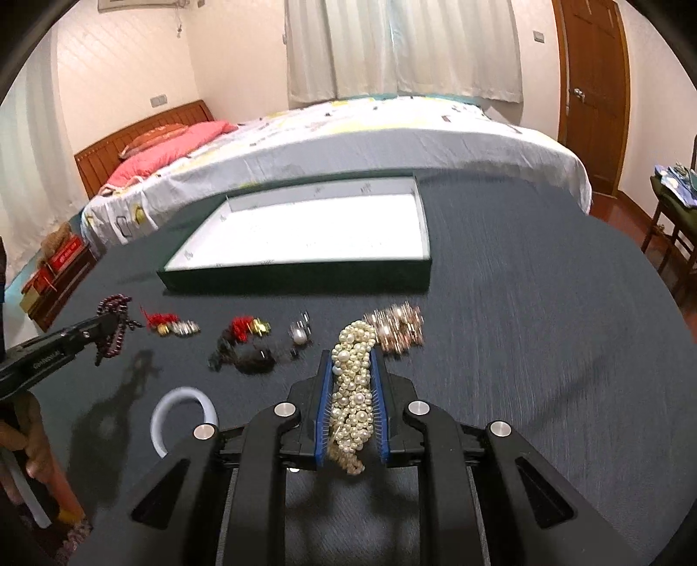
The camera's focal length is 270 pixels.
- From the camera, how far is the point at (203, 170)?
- 0.620 meters.
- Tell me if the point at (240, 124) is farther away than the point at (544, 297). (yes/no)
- Yes.
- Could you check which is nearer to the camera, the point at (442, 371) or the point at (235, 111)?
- The point at (442, 371).
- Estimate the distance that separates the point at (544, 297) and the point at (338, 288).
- 0.201 meters.
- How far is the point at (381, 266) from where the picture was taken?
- 0.221 meters.
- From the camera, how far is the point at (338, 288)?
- 0.249 meters.
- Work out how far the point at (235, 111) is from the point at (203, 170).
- 1.676 meters.
